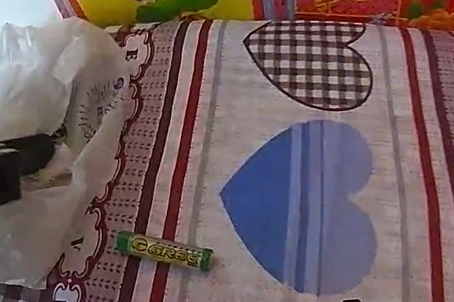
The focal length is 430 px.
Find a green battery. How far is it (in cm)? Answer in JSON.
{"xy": [129, 243], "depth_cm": 20.1}
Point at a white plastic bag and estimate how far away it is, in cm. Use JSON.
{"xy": [63, 73], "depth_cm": 21.4}
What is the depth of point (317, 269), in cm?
18.7
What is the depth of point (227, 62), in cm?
24.9
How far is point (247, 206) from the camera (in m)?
0.21
